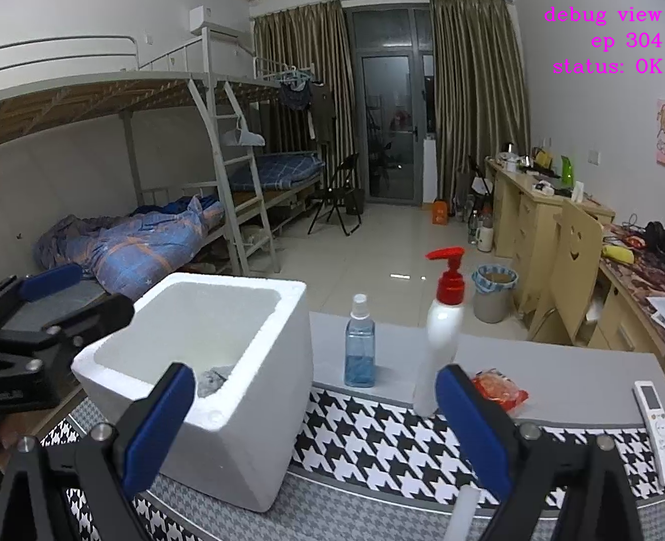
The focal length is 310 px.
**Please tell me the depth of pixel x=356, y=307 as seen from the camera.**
34.1 cm.

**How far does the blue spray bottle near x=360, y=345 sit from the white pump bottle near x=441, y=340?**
10.7 cm.

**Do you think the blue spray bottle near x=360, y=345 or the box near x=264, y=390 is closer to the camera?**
The box.

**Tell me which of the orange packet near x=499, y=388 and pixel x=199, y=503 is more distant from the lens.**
The orange packet near x=499, y=388.

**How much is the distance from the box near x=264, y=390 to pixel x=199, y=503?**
17.1 cm.

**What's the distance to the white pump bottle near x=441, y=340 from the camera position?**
27.7 cm.

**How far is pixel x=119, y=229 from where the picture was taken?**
139.4 cm.

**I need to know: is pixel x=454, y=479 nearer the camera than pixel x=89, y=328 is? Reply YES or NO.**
NO.

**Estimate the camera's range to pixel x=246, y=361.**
20.5 cm.

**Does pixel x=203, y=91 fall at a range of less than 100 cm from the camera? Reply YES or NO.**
NO.

